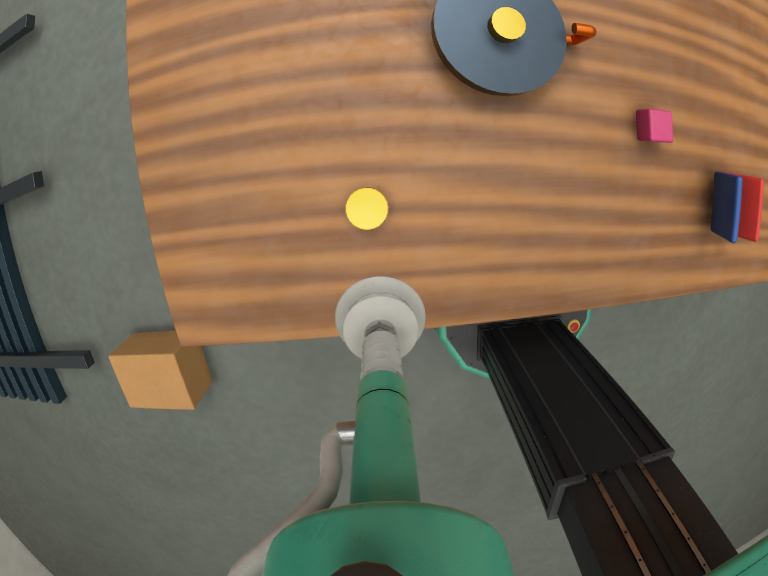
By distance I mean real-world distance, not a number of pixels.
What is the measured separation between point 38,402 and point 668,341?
3.607 m

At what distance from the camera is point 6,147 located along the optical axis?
1.132 m

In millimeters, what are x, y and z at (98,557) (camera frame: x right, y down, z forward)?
(-2791, 2634, 2346)

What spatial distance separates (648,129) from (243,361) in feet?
5.080

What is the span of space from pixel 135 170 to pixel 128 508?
7.468 ft

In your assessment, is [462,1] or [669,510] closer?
[462,1]

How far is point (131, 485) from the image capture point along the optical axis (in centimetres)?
185.2

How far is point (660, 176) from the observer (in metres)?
0.491

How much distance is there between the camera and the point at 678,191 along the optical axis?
499mm

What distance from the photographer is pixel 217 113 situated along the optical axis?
1.512ft

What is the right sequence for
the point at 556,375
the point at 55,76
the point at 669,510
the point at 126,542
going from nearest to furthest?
1. the point at 669,510
2. the point at 556,375
3. the point at 55,76
4. the point at 126,542

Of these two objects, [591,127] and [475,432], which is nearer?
[591,127]

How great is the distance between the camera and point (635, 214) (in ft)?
1.687

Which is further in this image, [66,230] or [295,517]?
[66,230]

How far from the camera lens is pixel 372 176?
0.498 m

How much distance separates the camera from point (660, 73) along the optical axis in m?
0.432

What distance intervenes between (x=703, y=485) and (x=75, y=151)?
4480 millimetres

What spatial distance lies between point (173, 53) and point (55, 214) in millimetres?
1449

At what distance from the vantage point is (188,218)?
51.2cm

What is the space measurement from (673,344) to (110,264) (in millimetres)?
2651

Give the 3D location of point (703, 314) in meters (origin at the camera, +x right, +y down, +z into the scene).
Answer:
(1.621, 0.134, 1.473)

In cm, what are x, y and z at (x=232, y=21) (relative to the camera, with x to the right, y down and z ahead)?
(-21.0, -36.9, 41.4)

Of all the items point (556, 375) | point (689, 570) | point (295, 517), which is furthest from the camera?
point (556, 375)
